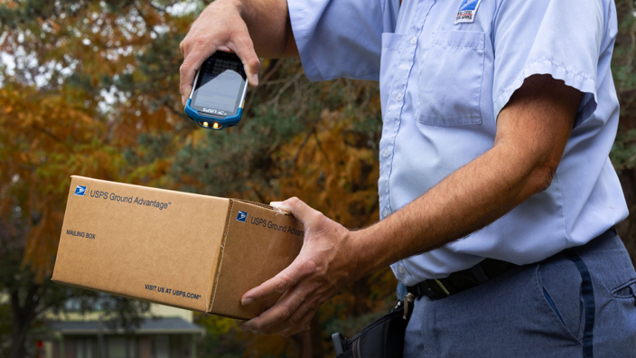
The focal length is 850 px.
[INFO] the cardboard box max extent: 30 cm.
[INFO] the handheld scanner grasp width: 7 cm.
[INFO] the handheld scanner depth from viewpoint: 122 cm.
